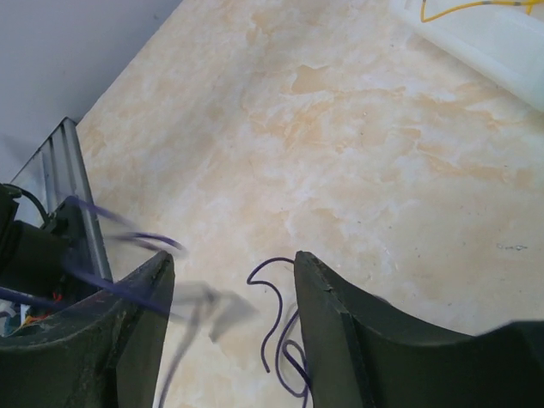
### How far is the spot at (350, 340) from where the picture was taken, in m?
~0.081 m

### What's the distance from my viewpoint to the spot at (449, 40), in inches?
~7.8 in

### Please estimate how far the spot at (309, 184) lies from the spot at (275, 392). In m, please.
~0.130 m

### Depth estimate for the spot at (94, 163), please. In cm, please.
~45.2 cm

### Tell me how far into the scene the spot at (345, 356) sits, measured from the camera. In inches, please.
~3.3 in

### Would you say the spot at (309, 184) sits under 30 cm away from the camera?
Yes

